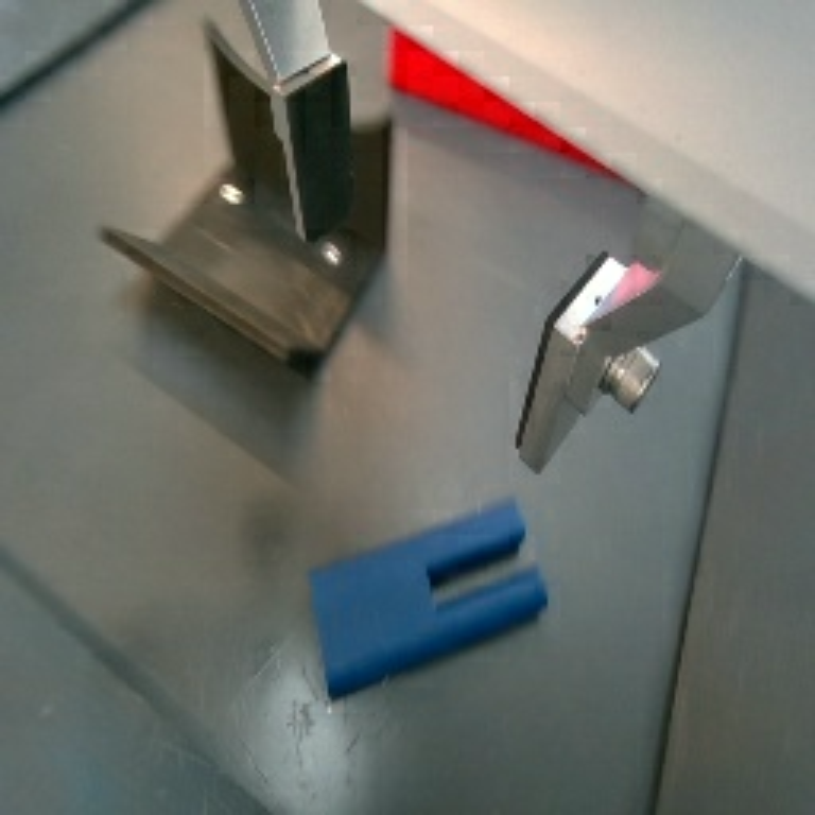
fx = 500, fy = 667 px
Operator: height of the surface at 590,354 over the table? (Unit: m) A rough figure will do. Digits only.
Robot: 0.15
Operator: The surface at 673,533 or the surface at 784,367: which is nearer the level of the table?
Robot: surface at 673,533
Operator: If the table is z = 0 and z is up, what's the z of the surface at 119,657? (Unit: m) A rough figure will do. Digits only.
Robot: 0.00
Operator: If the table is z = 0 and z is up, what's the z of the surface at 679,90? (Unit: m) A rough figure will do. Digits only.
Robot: 0.20
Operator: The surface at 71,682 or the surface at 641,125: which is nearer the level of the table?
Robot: surface at 71,682
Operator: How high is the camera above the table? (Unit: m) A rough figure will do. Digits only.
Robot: 0.23
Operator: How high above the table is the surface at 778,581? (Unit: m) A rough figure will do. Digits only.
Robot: 0.03
